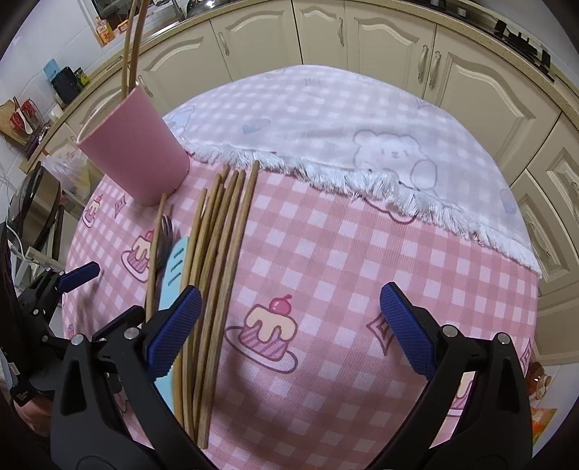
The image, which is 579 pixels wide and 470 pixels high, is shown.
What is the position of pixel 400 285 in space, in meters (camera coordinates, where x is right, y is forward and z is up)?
(0.074, 0.135, -0.042)

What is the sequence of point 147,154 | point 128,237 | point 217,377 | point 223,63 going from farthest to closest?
point 223,63, point 128,237, point 147,154, point 217,377

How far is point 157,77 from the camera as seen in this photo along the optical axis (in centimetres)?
74.8

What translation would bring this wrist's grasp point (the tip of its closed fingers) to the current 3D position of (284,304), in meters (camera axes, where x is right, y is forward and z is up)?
(-0.006, 0.014, -0.018)

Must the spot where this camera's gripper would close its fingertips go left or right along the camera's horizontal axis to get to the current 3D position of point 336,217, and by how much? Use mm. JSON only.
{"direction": "right", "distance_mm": 33}

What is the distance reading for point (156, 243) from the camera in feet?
0.543

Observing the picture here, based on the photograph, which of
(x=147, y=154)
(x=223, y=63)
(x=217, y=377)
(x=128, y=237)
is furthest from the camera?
(x=223, y=63)

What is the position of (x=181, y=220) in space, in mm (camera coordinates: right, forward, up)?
(-101, 189, 2)

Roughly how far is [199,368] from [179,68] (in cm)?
116.4

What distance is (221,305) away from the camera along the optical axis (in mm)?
146

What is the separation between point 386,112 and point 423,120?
4.4 centimetres

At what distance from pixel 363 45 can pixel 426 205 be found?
2.764 feet

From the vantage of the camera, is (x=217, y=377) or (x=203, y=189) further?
(x=203, y=189)

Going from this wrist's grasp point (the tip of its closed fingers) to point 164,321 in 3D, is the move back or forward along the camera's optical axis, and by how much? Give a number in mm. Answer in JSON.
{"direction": "back", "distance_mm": 55}

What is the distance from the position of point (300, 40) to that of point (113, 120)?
123.2 cm

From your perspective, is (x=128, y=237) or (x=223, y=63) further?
(x=223, y=63)

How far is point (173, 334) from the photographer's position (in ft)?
0.247

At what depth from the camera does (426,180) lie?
0.528ft

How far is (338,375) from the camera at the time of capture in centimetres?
11.5

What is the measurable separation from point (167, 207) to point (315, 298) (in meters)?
0.166

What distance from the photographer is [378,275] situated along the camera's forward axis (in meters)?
0.141

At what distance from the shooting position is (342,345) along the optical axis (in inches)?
4.90

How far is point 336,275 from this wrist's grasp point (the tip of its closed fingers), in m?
0.034

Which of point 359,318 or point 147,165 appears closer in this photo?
point 359,318

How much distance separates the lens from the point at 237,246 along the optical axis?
0.542 ft

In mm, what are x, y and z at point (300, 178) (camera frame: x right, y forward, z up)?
(8, 185, 37)

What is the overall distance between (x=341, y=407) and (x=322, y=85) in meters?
0.326
